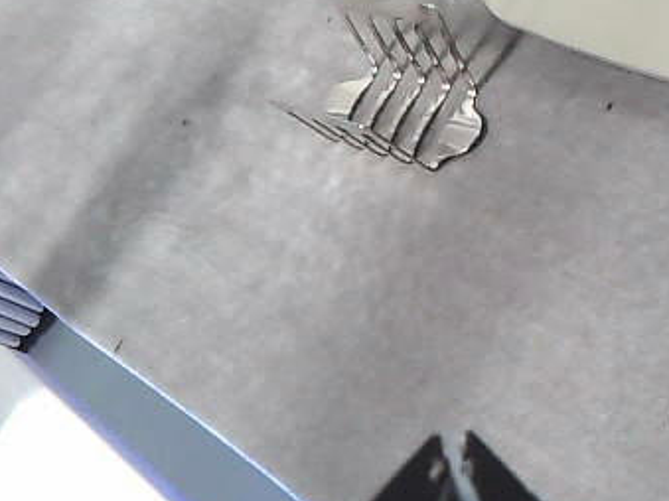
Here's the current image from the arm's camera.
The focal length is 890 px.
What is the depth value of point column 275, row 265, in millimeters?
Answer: 535 mm.
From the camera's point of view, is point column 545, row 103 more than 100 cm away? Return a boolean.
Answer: False
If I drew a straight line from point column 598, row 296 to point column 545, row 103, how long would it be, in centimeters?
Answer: 12.0 cm.
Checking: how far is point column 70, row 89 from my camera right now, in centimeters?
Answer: 71.9 cm.
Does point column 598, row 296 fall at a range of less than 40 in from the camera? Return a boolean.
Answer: True
